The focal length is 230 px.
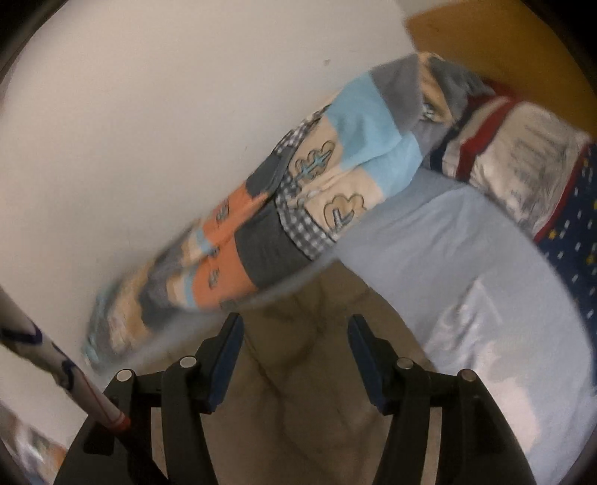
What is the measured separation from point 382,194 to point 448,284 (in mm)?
202

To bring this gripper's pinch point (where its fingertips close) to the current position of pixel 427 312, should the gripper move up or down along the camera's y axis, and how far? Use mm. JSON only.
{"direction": "down", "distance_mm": 33}

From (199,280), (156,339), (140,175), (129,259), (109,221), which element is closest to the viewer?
(199,280)

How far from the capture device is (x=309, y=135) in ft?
1.479

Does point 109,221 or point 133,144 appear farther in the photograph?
point 109,221

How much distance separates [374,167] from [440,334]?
286 mm

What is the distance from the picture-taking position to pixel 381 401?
0.061m

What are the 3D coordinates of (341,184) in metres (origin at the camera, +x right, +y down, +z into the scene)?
(0.083, -0.127, 0.388)

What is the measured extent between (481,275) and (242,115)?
817mm

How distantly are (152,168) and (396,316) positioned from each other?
96.0cm

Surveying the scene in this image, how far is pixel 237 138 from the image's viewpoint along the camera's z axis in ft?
2.420

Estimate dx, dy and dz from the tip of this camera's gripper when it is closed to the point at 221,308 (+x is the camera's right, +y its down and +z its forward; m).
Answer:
(-0.165, 0.081, 0.359)

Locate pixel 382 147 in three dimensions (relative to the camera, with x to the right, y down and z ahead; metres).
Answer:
(0.150, -0.188, 0.343)

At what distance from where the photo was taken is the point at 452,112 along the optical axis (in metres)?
0.290

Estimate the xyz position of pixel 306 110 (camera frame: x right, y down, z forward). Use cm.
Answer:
(4.1, -51.8, 69.6)

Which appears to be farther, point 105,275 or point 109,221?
point 105,275

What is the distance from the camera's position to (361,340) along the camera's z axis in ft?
0.296

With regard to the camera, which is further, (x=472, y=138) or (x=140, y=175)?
(x=140, y=175)

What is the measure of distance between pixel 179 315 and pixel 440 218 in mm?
691

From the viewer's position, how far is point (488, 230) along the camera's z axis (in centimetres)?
26.0

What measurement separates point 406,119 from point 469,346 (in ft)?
1.182

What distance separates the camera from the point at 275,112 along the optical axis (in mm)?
693

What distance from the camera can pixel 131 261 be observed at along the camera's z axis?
99.1 cm

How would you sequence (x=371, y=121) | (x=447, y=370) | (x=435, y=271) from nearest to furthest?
(x=447, y=370)
(x=435, y=271)
(x=371, y=121)

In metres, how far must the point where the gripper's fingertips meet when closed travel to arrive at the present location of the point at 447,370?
0.189

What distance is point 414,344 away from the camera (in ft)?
0.768

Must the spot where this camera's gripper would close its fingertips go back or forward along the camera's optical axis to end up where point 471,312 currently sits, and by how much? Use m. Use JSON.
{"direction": "forward", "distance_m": 0.078}
